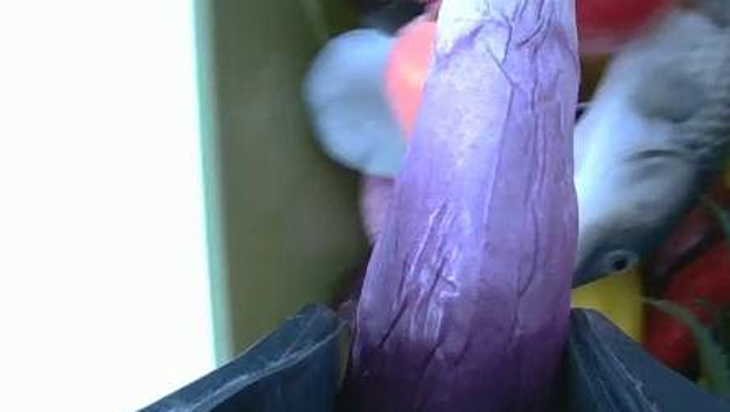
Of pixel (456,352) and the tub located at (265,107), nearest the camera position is pixel (456,352).
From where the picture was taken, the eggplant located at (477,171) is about 12 cm away.
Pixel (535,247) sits 12 cm from the camera.
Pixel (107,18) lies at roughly 50 cm from the camera.
